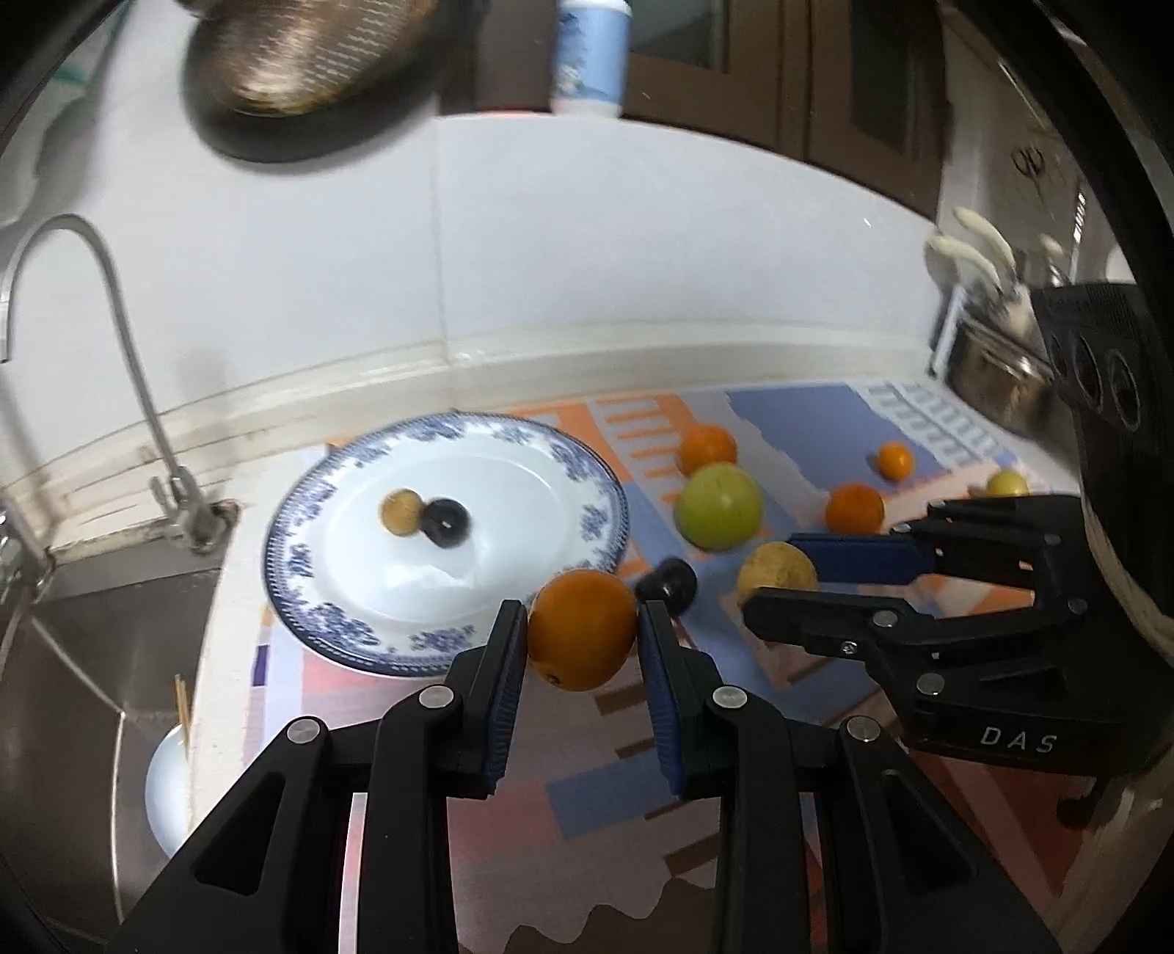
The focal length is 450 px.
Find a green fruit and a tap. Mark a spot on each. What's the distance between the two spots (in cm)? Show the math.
Green fruit: at (719, 505), depth ≈ 22.9 cm
Tap: at (193, 518), depth ≈ 23.1 cm
Gap across the image ≈ 34.6 cm
Depth gap = 23.1 - 22.9 = 0.2 cm
Distance = √(gap across the image² + depth gap²) = √(34.6² + 0.2²) = 34.6 cm
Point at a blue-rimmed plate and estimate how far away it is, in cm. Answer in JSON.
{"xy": [385, 604], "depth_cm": 20.6}
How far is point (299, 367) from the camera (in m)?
0.300
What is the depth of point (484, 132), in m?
0.240
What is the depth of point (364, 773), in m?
0.066
